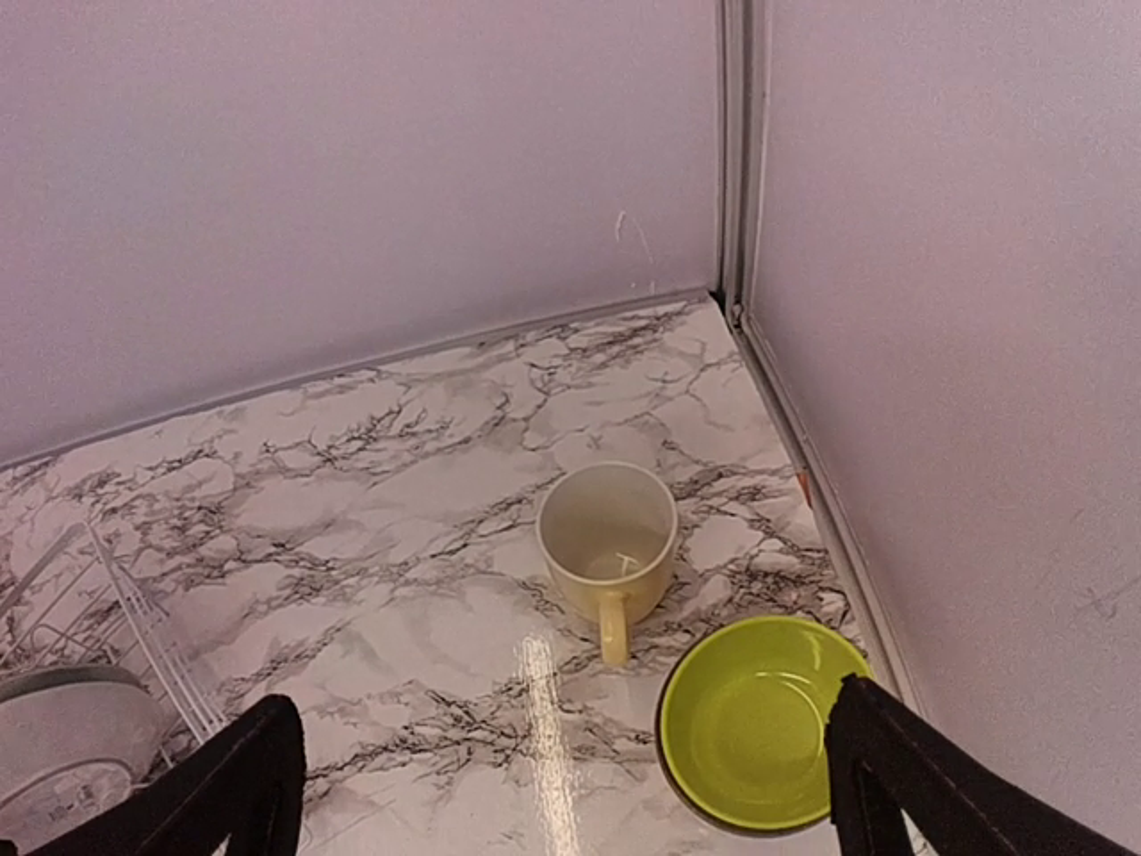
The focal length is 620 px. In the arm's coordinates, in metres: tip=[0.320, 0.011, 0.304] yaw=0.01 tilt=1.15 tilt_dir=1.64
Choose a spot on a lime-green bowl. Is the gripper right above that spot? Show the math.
Lime-green bowl: pixel (763, 717)
Where the gripper would land: (621, 820)
Gap right in the image ≈ 0.082 m
Gap up in the image ≈ 0.046 m
Image right, in the arm's axes = (cos(yaw), sin(yaw)) = (cos(0.01), sin(0.01)) = (1.000, 0.010)
Image up, in the arm's axes = (-sin(yaw), cos(yaw)) = (-0.010, 1.000)
Move = gap right × image right + gap up × image up = 0.082 × (1.000, 0.010) + 0.046 × (-0.010, 1.000) = (0.082, 0.047) m
Goal = tip + move = (0.320, 0.011) + (0.082, 0.047) = (0.402, 0.058) m
Length of the move = √(0.082² + 0.047²) = 0.095 m
Lined up (within 0.02 m)? 0.095 ≥ 0.02, so no
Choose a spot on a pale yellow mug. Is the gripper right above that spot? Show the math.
Pale yellow mug: pixel (610, 537)
Where the gripper would land: (621, 820)
Gap right in the image ≈ 0.004 m
Gap up in the image ≈ 0.180 m
Image right, in the arm's axes = (cos(yaw), sin(yaw)) = (cos(0.01), sin(0.01)) = (1.000, 0.010)
Image up, in the arm's axes = (-sin(yaw), cos(yaw)) = (-0.010, 1.000)
Move = gap right × image right + gap up × image up = 0.004 × (1.000, 0.010) + 0.180 × (-0.010, 1.000) = (0.002, 0.180) m
Goal = tip + move = (0.320, 0.011) + (0.002, 0.180) = (0.322, 0.191) m
Length of the move = √(0.002² + 0.180²) = 0.180 m
Lined up (within 0.02 m)? 0.180 ≥ 0.02, so no
